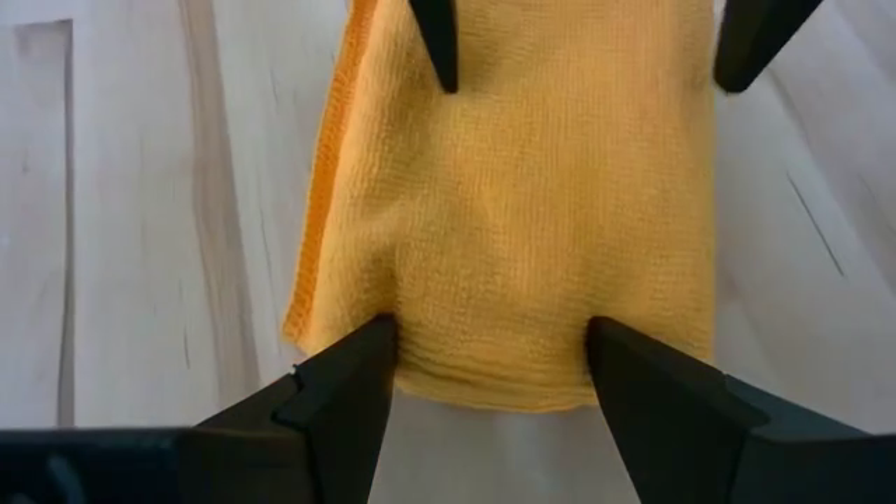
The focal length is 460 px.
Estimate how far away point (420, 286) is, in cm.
10.4
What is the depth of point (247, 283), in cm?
11.8
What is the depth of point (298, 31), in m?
0.15
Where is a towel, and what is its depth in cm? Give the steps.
Position in the image: (508, 219)
Endpoints: (308, 205), (713, 205)
Apparent size = 713 - 308 = 405 px
Real size ~ 10.3 cm
Distance = focal length * real size / apparent size = 460 * 10.3 / 405 = 11.7 cm
